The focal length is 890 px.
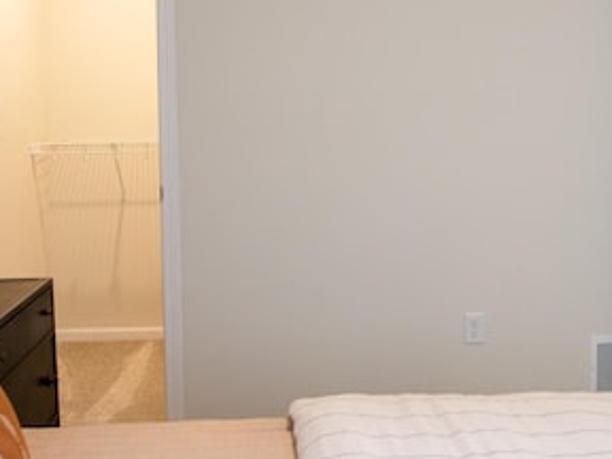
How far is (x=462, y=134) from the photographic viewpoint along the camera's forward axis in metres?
3.44

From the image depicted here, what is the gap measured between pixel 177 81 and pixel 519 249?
4.87 feet

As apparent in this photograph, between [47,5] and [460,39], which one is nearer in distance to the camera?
[460,39]

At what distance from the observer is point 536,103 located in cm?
341

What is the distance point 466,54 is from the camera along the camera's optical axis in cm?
340

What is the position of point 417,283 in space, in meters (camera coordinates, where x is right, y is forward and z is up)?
(0.44, 3.51, -0.21)

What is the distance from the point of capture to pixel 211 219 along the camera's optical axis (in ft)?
11.5

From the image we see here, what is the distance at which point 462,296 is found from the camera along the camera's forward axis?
3.51m

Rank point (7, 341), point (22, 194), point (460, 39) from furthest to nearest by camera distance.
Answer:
1. point (22, 194)
2. point (460, 39)
3. point (7, 341)

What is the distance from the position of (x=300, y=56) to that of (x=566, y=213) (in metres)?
1.22

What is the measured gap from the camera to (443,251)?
3495mm

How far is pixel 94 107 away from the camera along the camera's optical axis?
513cm

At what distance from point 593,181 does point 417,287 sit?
32.4 inches

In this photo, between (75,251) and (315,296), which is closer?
(315,296)

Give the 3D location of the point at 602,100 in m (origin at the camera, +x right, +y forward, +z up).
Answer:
(1.18, 3.41, 0.51)

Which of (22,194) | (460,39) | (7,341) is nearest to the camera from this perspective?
(7,341)

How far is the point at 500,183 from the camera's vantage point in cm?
346

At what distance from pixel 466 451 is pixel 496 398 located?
41cm

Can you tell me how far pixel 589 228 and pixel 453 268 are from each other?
1.88 feet

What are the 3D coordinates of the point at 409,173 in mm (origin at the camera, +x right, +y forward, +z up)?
(407, 3461, 221)

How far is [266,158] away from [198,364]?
0.85m

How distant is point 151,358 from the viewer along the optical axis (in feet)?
15.7

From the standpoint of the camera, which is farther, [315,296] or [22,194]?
[22,194]
